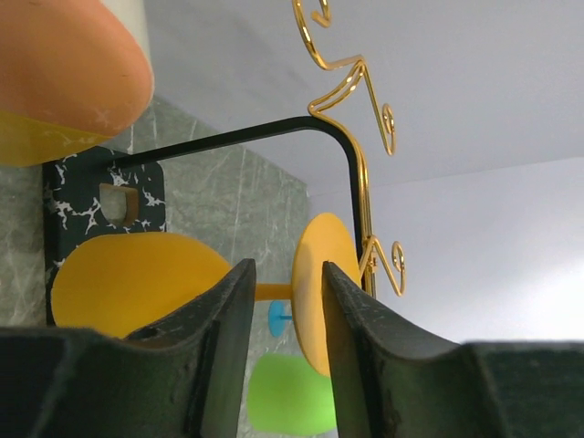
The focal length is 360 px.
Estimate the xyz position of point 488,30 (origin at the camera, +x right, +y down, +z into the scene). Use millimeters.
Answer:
(219, -211, 391)

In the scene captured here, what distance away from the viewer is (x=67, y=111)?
15.7cm

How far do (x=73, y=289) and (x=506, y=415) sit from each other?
228 mm

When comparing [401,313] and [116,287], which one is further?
[401,313]

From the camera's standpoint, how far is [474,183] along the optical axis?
864 millimetres

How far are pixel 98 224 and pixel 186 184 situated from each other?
0.18 meters

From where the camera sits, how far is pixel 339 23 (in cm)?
37.3

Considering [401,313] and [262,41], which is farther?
[401,313]

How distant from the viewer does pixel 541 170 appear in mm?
812

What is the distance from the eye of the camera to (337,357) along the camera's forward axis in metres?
0.10

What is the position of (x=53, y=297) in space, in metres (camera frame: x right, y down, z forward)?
(-0.144, 0.046, 0.214)

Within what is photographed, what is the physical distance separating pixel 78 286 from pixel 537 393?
0.740 feet

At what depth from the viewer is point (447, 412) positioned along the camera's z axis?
0.128 feet

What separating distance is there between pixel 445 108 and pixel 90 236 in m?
0.53

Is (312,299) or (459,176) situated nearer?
(312,299)

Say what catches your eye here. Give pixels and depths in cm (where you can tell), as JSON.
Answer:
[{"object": "blurred round box", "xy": [64, 64], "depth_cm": 12.4}, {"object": "green wine glass", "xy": [287, 397]}]

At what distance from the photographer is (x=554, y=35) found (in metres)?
0.40

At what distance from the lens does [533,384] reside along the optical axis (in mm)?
31
